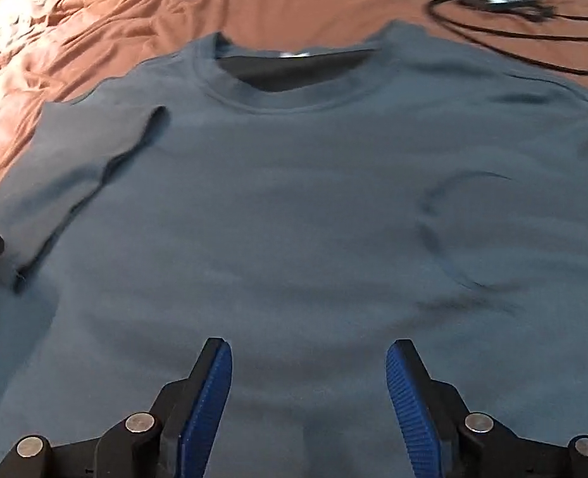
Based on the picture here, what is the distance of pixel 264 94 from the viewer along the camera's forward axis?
280 mm

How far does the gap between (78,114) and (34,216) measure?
0.390 feet

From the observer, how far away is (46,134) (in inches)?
12.84

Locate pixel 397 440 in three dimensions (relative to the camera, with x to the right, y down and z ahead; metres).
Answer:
(0.042, 0.083, 0.150)

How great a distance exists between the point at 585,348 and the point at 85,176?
33.1cm

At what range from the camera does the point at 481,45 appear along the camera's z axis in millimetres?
284

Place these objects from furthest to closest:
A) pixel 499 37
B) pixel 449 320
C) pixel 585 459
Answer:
pixel 499 37
pixel 449 320
pixel 585 459

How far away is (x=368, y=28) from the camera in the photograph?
12.40 inches

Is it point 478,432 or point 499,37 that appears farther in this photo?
point 499,37

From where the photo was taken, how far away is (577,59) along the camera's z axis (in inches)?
10.51

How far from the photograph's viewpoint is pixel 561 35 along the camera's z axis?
29.1 centimetres

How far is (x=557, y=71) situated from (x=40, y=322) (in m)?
0.42

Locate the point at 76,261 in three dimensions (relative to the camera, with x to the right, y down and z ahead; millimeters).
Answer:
(-139, 14, 233)

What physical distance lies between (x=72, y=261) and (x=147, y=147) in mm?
98

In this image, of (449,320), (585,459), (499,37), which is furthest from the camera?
(499,37)

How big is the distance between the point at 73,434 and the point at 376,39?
1.109ft

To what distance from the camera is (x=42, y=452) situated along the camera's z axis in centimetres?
6.1

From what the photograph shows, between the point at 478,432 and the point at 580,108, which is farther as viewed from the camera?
the point at 580,108

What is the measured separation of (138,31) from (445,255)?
1.407 ft

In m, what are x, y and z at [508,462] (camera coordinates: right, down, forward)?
(0.040, 0.042, 0.059)

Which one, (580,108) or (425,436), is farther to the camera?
(580,108)

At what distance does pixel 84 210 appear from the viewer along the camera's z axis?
0.26m

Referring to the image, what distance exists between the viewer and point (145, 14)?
17.38 inches
